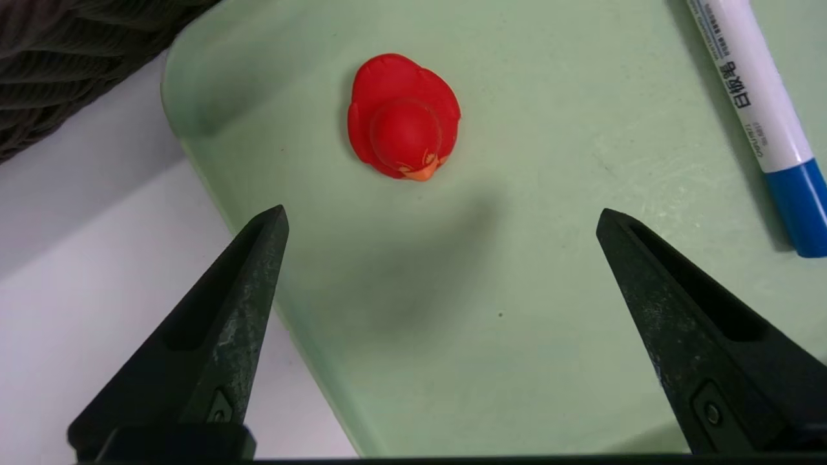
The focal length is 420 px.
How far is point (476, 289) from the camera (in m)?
0.192
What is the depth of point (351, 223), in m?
0.196
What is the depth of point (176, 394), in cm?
6.5
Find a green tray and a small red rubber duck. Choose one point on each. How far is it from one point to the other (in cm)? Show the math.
Green tray: at (452, 309), depth ≈ 19.4 cm
Small red rubber duck: at (403, 112), depth ≈ 15.4 cm
Gap in the image plane ≈ 8.3 cm
Depth gap = 19.4 - 15.4 = 4.0 cm
Distance = sqrt(gap in the image plane^2 + depth gap^2) = sqrt(8.3^2 + 4.0^2) = 9.2 cm
